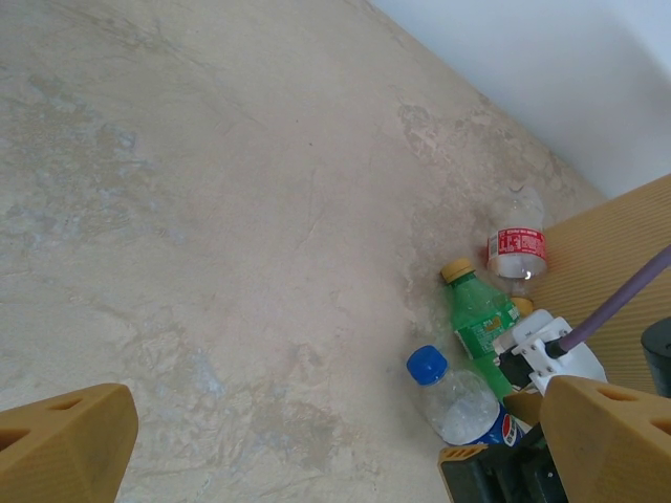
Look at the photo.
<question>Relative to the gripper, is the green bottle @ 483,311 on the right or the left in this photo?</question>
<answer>right</answer>
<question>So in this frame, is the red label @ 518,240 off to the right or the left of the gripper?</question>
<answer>right</answer>
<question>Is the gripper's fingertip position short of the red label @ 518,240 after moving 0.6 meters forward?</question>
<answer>no</answer>
